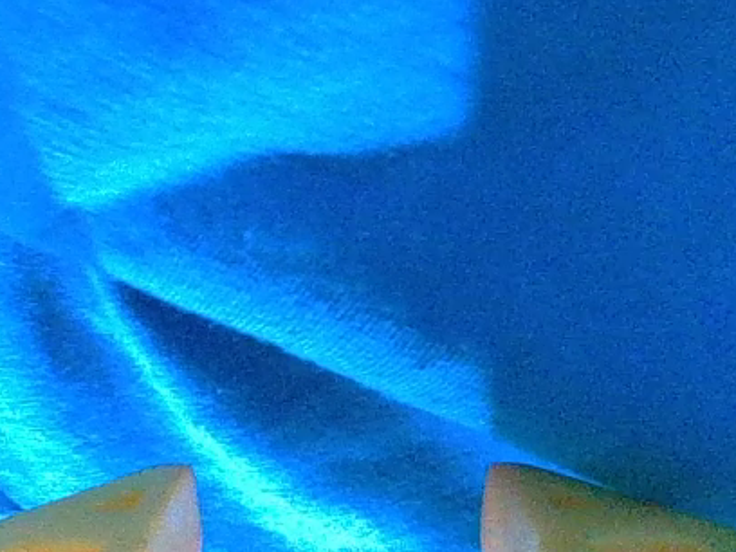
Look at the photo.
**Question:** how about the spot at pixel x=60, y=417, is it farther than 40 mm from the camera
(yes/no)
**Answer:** Yes.

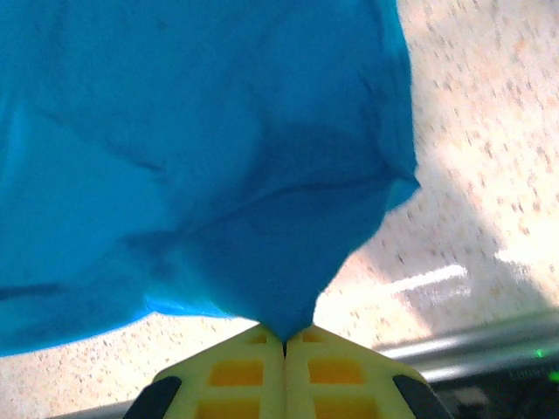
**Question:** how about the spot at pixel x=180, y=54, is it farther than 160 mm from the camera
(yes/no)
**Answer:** Yes.

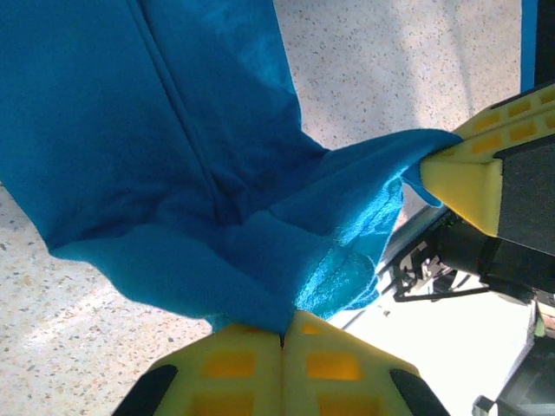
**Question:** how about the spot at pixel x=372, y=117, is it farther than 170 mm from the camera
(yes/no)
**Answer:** Yes.

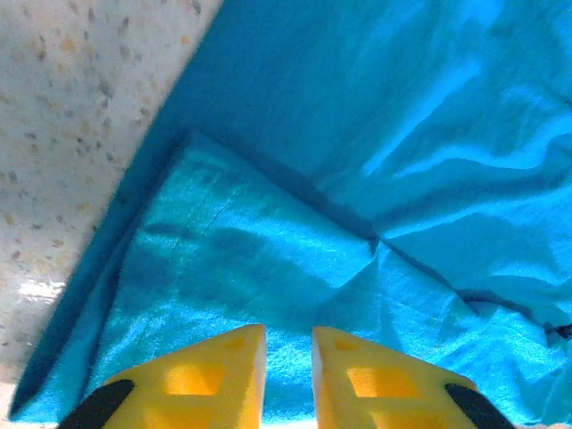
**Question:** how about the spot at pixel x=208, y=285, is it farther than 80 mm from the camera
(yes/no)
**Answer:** Yes.

